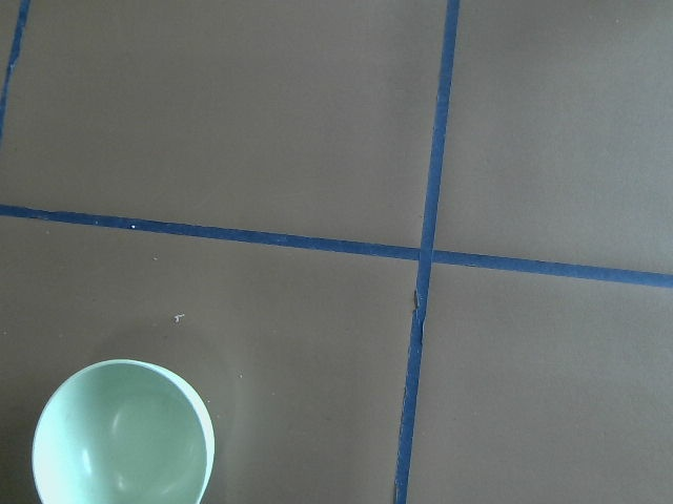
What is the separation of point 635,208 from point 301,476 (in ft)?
1.09

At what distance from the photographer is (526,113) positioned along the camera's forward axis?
0.39 metres

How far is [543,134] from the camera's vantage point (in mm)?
387

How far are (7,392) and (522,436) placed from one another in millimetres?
429

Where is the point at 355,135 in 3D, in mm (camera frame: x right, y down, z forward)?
(15, -95, 405)

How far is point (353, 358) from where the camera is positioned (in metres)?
0.39

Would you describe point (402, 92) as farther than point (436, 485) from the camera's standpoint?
Yes

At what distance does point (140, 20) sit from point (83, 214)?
18.3 cm

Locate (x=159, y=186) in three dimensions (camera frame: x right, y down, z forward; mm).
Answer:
(-155, -56, 421)

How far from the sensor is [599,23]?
1.279 ft

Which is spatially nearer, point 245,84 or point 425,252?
point 425,252

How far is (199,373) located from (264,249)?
0.12m

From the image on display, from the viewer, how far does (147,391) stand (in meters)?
0.39

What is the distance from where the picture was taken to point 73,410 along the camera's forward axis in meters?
0.37

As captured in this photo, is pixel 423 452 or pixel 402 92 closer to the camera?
pixel 423 452

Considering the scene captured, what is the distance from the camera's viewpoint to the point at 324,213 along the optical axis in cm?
40.2

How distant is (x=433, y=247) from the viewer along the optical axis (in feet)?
1.27

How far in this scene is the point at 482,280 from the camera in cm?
38.2

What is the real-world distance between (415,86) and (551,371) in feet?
0.82

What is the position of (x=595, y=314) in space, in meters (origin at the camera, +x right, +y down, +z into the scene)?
(0.196, 0.049, 0.369)

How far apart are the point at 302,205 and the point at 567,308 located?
0.22 meters
